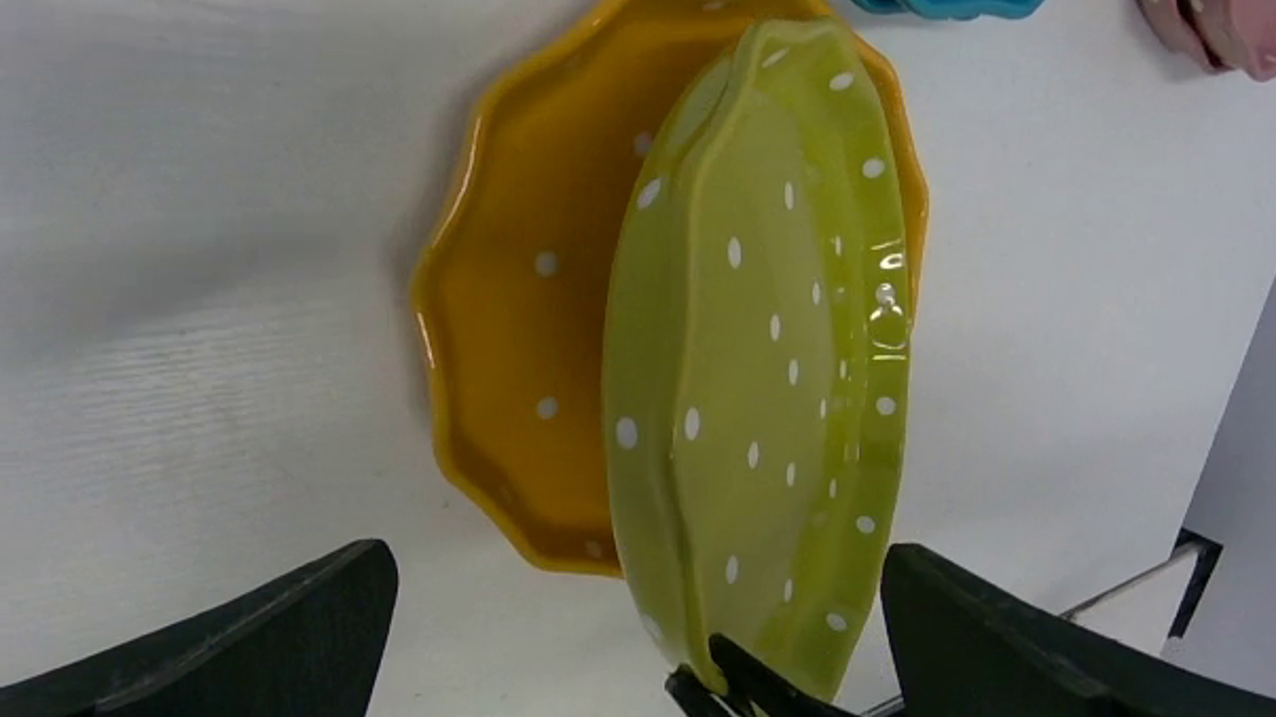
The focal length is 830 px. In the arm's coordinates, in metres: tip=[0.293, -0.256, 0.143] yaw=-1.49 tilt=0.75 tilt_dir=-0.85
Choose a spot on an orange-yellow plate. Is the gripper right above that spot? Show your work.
Orange-yellow plate: at (521, 343)
Going straight down, the gripper lands at: (397, 369)
Offset right in the image ≈ 0.035 m
Offset up in the image ≈ 0.003 m
Image right, in the arm's axes = (cos(yaw), sin(yaw)) = (cos(-1.49), sin(-1.49)) = (0.081, -0.997)
Image up, in the arm's axes = (-sin(yaw), cos(yaw)) = (0.997, 0.081)
Move = offset right × image right + offset up × image up = 0.035 × (0.081, -0.997) + 0.003 × (0.997, 0.081) = (0.006, -0.035) m
Target = tip + move = (0.293, -0.256) + (0.006, -0.035) = (0.299, -0.291) m
Length of the move = √(0.006² + (-0.035)²) = 0.036 m
Lined up (within 0.02 m)? 0.036 ≥ 0.02, so no
